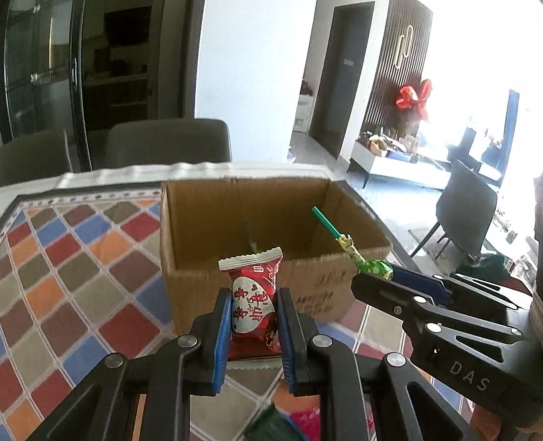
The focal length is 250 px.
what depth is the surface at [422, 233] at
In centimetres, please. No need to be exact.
195 centimetres
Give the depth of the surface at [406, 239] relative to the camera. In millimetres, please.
1836 millimetres
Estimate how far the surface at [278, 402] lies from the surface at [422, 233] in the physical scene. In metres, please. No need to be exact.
2.21 metres
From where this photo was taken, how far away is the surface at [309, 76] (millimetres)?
3252 millimetres
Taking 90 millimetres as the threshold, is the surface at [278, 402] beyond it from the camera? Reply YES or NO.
YES
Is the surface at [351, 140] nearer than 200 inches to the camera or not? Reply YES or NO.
YES
